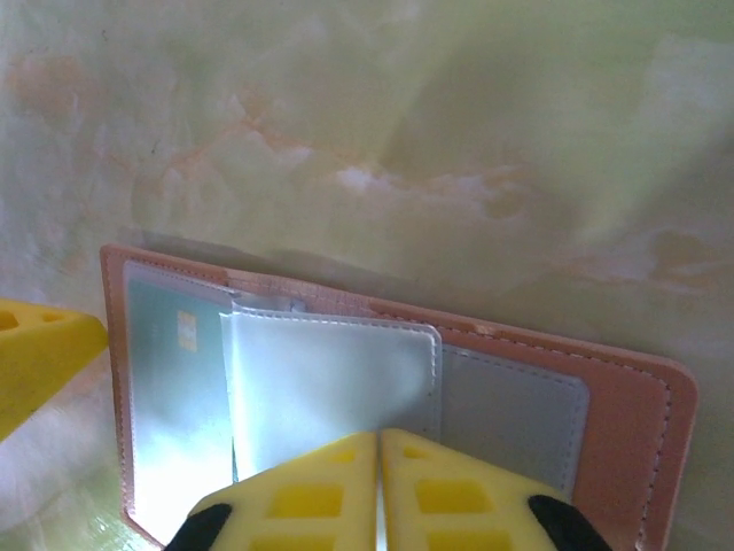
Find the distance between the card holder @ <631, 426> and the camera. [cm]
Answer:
8 cm
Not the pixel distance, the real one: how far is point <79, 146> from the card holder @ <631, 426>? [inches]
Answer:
7 in
